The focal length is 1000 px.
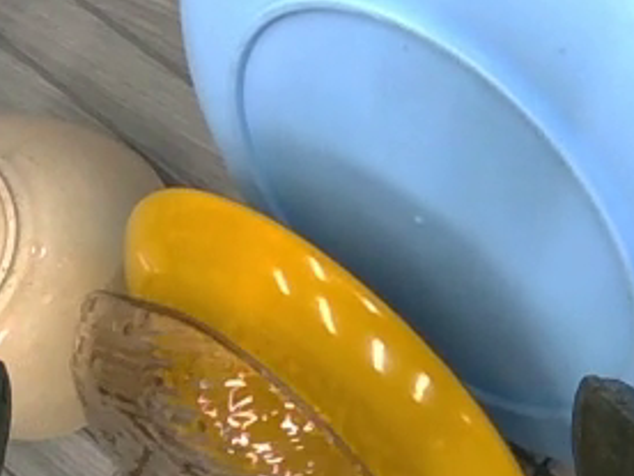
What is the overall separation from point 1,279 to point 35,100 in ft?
0.399

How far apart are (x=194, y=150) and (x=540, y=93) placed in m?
0.220

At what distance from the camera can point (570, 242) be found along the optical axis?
0.643 feet

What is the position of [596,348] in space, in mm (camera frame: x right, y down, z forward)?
(59, 24, 212)

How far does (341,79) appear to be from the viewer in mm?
218

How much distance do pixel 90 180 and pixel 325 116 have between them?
0.111 meters

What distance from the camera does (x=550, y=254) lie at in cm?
20.3

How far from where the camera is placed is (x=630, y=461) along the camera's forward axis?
4.81 inches

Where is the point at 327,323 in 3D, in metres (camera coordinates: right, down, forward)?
(0.002, 0.018, 0.214)

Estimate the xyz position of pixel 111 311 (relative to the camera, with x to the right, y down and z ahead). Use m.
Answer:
(-0.053, 0.019, 0.256)

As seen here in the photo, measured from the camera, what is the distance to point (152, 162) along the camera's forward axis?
382 mm

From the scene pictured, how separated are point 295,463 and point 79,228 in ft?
0.431

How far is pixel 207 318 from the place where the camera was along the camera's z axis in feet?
0.764

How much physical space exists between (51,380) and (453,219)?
0.510 feet

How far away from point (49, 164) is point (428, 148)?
14.2 centimetres

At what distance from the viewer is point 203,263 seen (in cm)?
23.3

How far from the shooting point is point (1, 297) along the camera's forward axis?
12.04 inches

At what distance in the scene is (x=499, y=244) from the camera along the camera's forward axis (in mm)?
215
